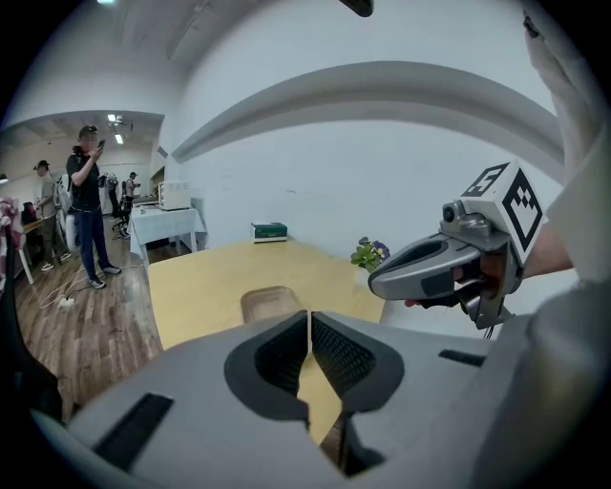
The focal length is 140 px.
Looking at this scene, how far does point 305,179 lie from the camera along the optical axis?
2.123 ft

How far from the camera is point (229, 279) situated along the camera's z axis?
367 mm

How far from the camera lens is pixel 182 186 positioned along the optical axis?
1044mm

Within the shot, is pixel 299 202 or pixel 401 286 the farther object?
pixel 299 202

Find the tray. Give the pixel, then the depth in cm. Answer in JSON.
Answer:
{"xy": [271, 302], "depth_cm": 30.9}

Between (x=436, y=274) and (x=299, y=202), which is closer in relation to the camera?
(x=436, y=274)

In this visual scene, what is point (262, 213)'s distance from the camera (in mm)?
841

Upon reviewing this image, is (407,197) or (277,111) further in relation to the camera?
(277,111)

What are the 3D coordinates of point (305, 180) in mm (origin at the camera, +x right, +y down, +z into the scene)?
(-10, -292, 649)

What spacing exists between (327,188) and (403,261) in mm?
522

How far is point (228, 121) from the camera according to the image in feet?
2.606

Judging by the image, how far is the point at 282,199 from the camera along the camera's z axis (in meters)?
0.741

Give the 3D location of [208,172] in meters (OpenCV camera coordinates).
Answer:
(-0.946, -0.671, 1.134)

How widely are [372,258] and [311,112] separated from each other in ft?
2.329

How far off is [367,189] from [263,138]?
0.679m

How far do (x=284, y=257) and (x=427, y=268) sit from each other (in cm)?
48.4

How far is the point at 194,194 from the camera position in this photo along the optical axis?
139.5 centimetres

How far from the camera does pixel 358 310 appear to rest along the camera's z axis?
1.055 feet
